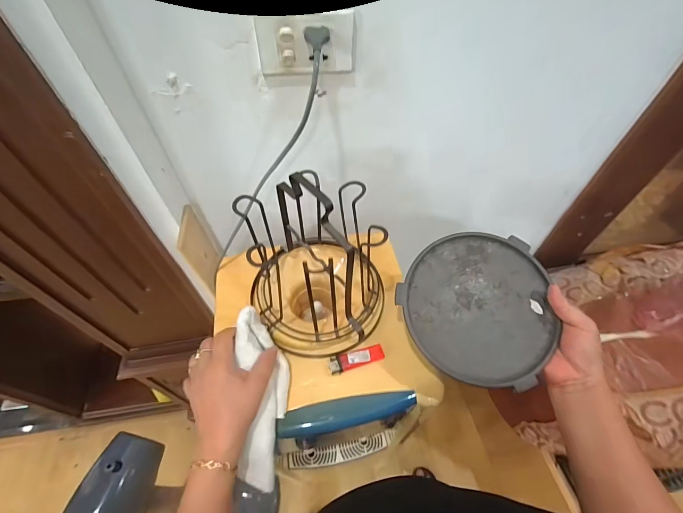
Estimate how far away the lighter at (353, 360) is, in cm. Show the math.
Edge pixels: (329, 367), (382, 349)
Actual size ≈ 7.7 cm
Size in pixels = √((382 − 329)² + (367 − 349)²) = 56 px
Focal length ≈ 330 px
Distance = focal length × actual size ÷ size in pixels = 330 × 7.7 ÷ 56 = 45.4 cm
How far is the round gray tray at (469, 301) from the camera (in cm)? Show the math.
Edge pixels: (404, 319), (560, 319)
Actual size ≈ 19.2 cm
Size in pixels = 560 − 404 = 156 px
Distance = focal length × actual size ÷ size in pixels = 330 × 19.2 ÷ 156 = 40.6 cm
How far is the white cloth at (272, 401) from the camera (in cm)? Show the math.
Edge pixels: (257, 312), (261, 491)
Actual size ≈ 22.1 cm
Size in pixels = √((261 − 257)² + (491 − 312)²) = 179 px
Distance = focal length × actual size ÷ size in pixels = 330 × 22.1 ÷ 179 = 40.7 cm
